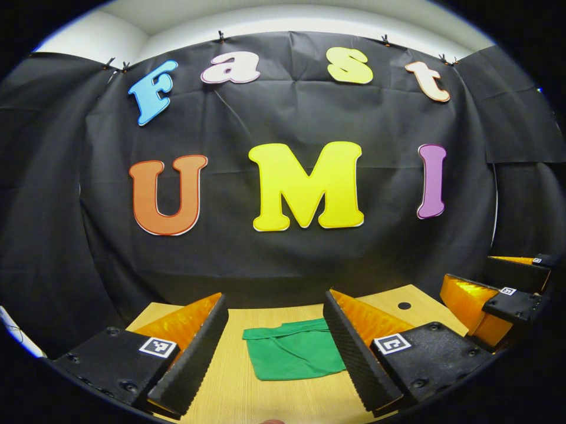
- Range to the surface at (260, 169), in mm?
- ~405 mm
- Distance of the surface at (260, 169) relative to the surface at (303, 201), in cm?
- ~12.7 cm
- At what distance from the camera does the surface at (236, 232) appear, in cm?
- ~42.8 cm
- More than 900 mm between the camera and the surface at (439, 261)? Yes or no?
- no
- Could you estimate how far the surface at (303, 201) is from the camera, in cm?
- ~42.6 cm
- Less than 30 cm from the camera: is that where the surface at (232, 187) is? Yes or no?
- no
